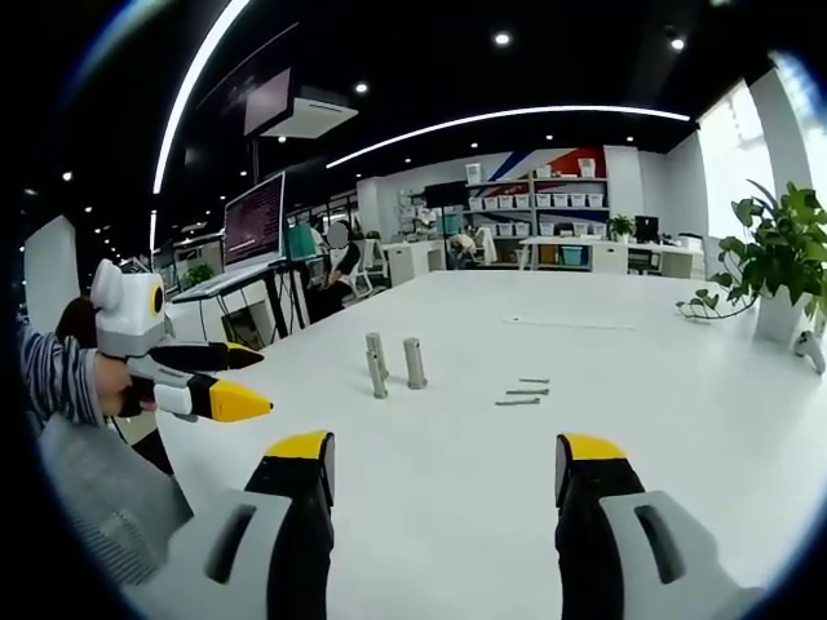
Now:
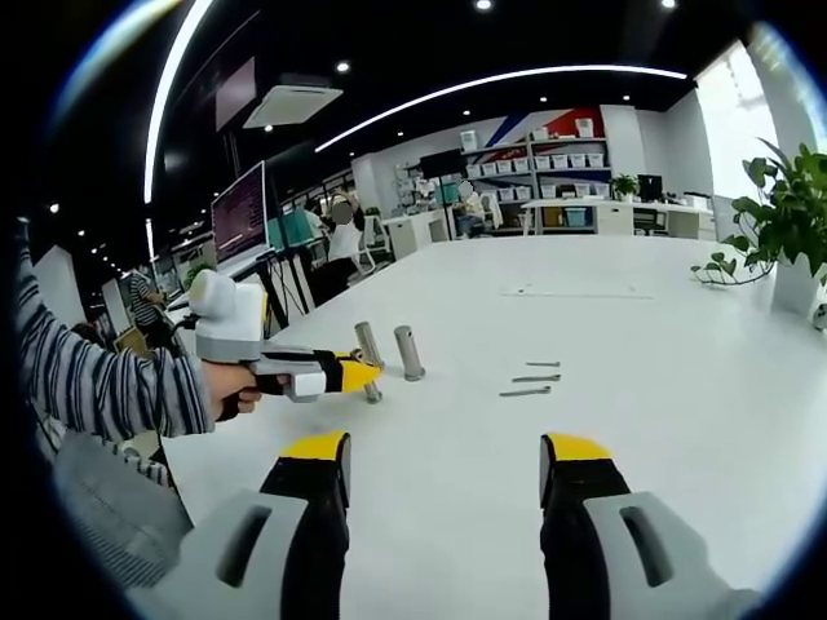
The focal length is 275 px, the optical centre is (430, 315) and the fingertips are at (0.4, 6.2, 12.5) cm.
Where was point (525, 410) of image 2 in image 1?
[517, 418]
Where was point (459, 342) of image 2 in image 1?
[458, 359]
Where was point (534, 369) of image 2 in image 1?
[525, 384]
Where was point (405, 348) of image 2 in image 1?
[411, 358]
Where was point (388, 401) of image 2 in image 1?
[390, 406]
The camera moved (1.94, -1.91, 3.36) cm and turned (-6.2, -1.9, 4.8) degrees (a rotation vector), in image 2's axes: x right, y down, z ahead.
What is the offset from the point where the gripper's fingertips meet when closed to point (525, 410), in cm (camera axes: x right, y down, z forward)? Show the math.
Same point in image 1: (517, 418)
Lens distortion: small
With the camera's turn undone = (517, 418) rotated by (6.2, 1.9, -4.8) degrees = (531, 379)
Parallax in y = 379 − 410 = -31 px
Pixels from centre = 379 − 315 = 64 px
Depth = (focal length × move down − pixels from centre × move ahead) / parallax = (275 × (-1.91) − 64 × 3.36) / (-31) = (-525.25 − 215.04) / (-31) = -740.29 / (-31) = 23.9 cm
Right of the camera ≈ 9.0 cm
Down from the camera ≈ 8.9 cm
From the fingertips = (right, down, depth) − fingertips = (9.0, 8.9, 23.9) − (0.4, 6.2, 12.5) = (8.6, 2.7, 11.4) cm
Between the fingers? no
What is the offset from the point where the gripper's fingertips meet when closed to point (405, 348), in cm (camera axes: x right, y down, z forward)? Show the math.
Same point in image 1: (411, 358)
Lens distortion: small
With the camera's turn undone = (411, 358) rotated by (6.2, 1.9, -4.8) degrees = (423, 329)
Parallax in y = 329 − 348 = -19 px
Pixels from centre = 329 − 315 = 14 px
Depth = (focal length × move down − pixels from centre × move ahead) / parallax = (275 × (-1.91) − 14 × 3.36) / (-19) = (-525.25 − 47.04) / (-19) = -572.29 / (-19) = 30.1 cm
Right of the camera = (x − centre x) × depth / focal length = (405 − 430) × 30.1 / 275 = -2.7 cm
Down from the camera = (y − centre y) × depth / focal length = (348 − 315) × 30.1 / 275 = 3.6 cm
From the fingertips = (right, down, depth) − fingertips = (-2.7, 3.6, 30.1) − (0.4, 6.2, 12.5) = (-3.1, -2.6, 17.6) cm
Between the fingers? no
